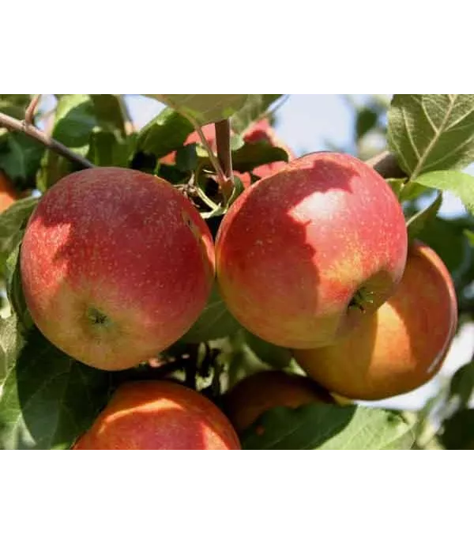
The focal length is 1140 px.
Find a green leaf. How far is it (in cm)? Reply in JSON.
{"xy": [329, 430], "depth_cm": 50.2}
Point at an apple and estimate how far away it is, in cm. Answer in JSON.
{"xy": [115, 266], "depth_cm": 42.5}
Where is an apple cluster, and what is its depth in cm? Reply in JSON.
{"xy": [266, 278], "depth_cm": 43.6}
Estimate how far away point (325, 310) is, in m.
0.439
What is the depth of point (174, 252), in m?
0.433
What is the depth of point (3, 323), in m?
0.485
